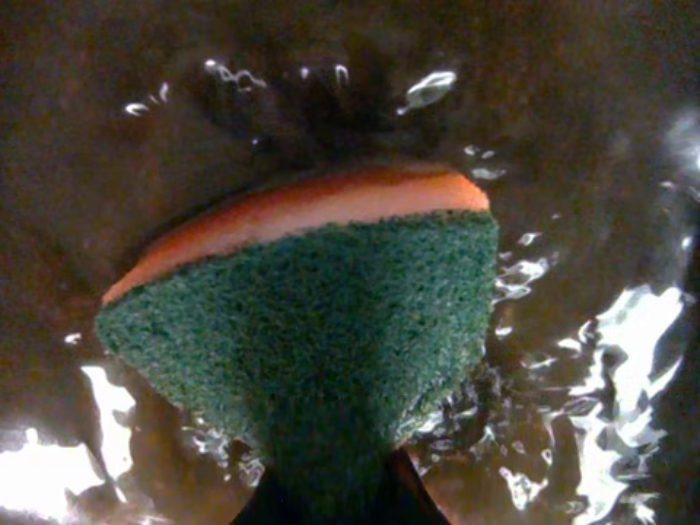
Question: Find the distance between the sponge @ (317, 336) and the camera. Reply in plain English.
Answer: Estimated at 7.4 cm.

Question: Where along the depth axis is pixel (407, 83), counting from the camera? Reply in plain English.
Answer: About 7.8 cm.

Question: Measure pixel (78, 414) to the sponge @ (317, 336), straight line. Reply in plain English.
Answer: Just about 6.5 cm.

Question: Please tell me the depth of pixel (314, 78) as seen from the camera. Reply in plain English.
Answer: I'd estimate 7.7 cm.

